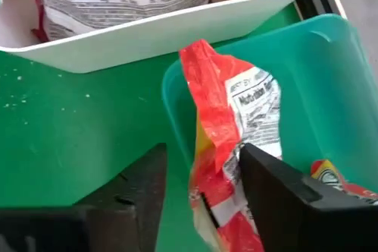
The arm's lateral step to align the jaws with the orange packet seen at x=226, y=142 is 0.2 inches to the right.
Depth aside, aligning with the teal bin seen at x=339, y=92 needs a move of 4.1 inches to the right and 0.3 inches up.
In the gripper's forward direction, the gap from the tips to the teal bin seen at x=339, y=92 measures 3.2 inches.
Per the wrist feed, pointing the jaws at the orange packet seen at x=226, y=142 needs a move up.
